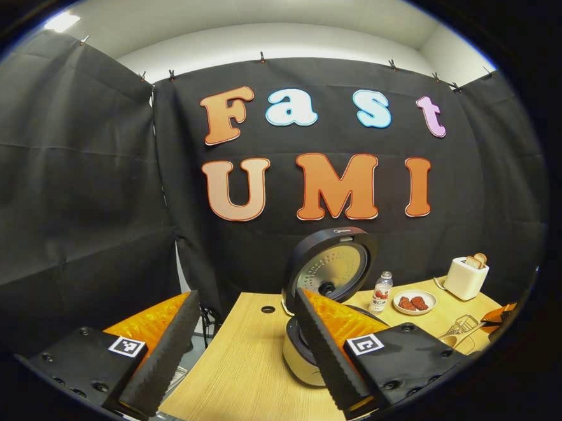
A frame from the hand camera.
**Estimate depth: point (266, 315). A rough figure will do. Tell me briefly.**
Somewhere near 69 cm.

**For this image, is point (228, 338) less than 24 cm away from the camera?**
No

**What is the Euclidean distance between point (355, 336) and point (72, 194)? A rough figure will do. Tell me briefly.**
About 75 cm apart.

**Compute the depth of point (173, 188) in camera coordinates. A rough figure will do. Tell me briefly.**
Roughly 91 cm from the viewpoint.

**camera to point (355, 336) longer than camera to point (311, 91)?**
No

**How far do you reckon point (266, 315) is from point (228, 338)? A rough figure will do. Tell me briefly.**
Around 20 cm, point to point.

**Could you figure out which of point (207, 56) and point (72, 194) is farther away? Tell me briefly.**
point (207, 56)

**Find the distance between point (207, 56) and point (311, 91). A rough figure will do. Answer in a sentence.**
That's roughly 68 cm.

